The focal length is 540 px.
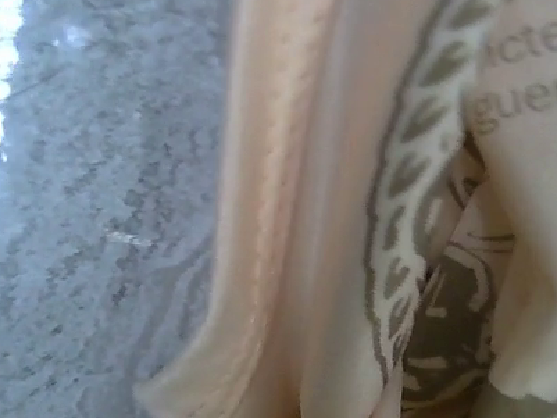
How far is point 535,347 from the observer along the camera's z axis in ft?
0.228

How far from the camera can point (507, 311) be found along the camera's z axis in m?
0.075

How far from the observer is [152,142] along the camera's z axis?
7.9 cm

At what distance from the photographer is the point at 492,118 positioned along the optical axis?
6.5 cm

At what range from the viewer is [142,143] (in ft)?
0.258

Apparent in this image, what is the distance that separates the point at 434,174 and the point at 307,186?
1.7 centimetres

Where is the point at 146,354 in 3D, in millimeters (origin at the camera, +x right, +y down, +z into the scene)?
(-20, 22, 84)

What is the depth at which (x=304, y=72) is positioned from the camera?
74 millimetres

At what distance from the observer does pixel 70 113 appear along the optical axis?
77 mm

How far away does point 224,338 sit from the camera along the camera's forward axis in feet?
0.264

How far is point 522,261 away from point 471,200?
0.036 ft

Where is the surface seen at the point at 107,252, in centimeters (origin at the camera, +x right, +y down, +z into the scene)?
(-2.4, 0.6, 8.1)

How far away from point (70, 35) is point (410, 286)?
0.055 meters

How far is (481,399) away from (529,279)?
0.069 feet

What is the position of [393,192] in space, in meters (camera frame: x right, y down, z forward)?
(0.014, -0.002, 0.065)

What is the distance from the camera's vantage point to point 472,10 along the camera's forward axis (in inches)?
2.43

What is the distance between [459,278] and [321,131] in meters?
0.030
